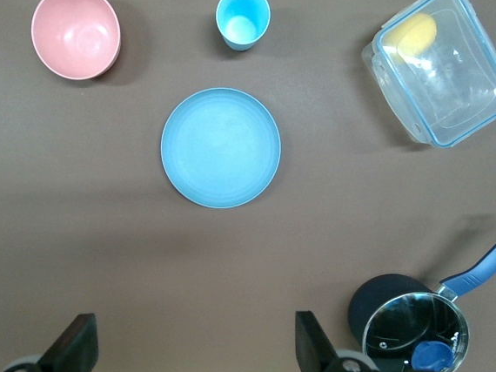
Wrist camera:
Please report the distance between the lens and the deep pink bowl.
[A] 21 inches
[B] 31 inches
[A] 21 inches
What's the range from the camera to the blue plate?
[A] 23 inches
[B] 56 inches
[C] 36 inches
[A] 23 inches
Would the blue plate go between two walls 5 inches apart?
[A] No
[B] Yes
[A] No
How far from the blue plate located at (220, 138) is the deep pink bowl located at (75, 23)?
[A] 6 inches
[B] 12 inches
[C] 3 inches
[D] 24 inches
[B] 12 inches
